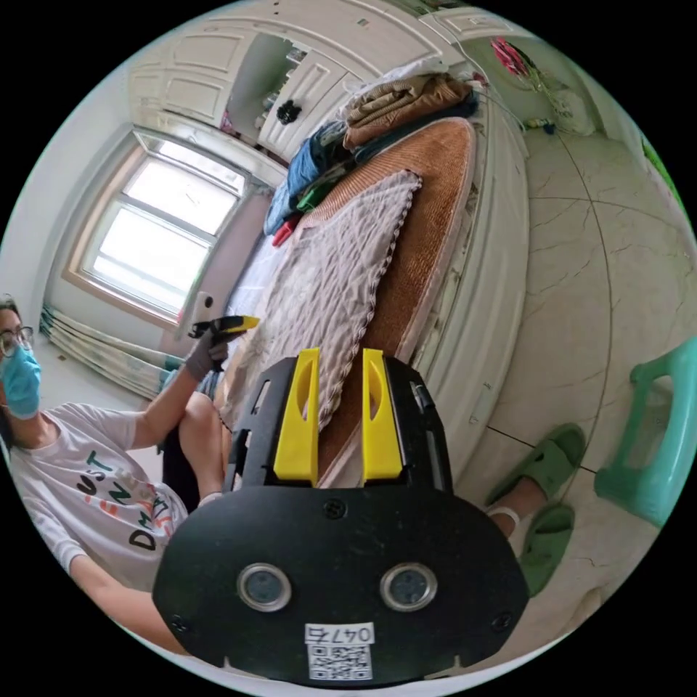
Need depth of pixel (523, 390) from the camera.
44.1 centimetres.
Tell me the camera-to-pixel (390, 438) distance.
7.0 centimetres.
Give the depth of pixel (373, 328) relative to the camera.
19.6 centimetres.
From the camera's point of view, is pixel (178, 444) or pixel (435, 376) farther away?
Pixel (178, 444).
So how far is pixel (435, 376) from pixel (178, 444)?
69.0 centimetres.
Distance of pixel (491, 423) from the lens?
48.1 centimetres.
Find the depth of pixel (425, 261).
18.0 centimetres.
